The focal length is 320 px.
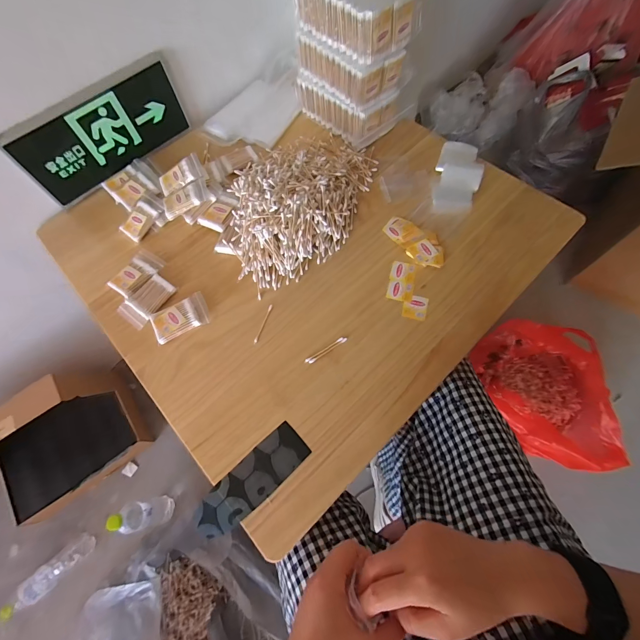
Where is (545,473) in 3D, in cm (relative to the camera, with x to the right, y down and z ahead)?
(82.3, 55.8, 116.9)

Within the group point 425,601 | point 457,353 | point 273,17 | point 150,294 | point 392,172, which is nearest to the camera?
point 425,601

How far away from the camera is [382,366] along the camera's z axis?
0.509 metres

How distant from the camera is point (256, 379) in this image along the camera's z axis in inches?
20.01

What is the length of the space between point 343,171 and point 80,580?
4.042ft

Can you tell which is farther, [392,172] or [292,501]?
[392,172]

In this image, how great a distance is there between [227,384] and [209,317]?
0.123m

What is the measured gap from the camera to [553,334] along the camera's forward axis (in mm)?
924

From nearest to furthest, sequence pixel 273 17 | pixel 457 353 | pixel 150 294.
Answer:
pixel 457 353
pixel 150 294
pixel 273 17

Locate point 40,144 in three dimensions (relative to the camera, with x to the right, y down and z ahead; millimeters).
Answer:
(-506, -317, 578)

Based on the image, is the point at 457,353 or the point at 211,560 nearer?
the point at 457,353

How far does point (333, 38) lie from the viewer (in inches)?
23.52

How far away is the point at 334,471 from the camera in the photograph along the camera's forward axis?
0.452 m

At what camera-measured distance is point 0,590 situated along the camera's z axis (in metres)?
0.851

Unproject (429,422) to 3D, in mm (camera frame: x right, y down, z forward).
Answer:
(188, 175, 548)

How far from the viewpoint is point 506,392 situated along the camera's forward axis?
0.948m

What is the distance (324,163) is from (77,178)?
0.507 metres

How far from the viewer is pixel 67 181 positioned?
64.5 cm

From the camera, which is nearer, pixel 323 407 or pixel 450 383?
pixel 323 407

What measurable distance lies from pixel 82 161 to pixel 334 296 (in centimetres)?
57.7

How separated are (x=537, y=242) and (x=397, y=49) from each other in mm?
446

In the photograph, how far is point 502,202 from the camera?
2.138 feet

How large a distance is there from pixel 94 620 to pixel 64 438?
43.8 cm
